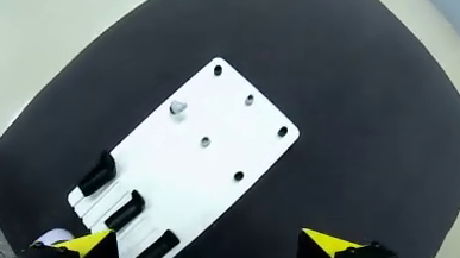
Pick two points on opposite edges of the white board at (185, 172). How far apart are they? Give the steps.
Actual size ≈ 15.8 cm
Edge pixels: (140, 125), (223, 213)
Size in pixels = √((223 - 140)² + (213 - 125)²) = 121 px
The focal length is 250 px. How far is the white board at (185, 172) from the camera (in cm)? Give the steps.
Distance from the camera = focal length × actual size / size in pixels = 250 × 15.8 / 121 = 32.6 cm
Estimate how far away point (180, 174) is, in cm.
31.2
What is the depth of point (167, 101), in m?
0.33
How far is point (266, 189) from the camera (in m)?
0.31
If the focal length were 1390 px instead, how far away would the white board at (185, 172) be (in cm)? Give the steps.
Distance from the camera = focal length × actual size / size in pixels = 1390 × 15.8 / 121 = 181.5 cm
